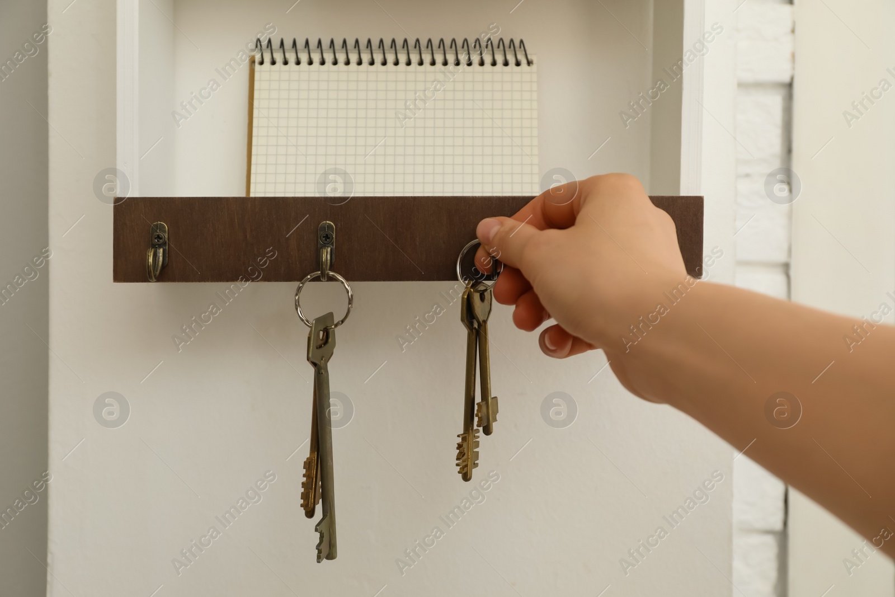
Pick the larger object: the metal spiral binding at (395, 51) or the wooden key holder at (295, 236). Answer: the wooden key holder
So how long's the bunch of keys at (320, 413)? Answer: 15.9cm
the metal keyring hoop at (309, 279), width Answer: 2.8cm
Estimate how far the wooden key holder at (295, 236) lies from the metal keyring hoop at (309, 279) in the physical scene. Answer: 2.2cm
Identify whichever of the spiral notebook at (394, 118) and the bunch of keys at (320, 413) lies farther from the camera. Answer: the spiral notebook
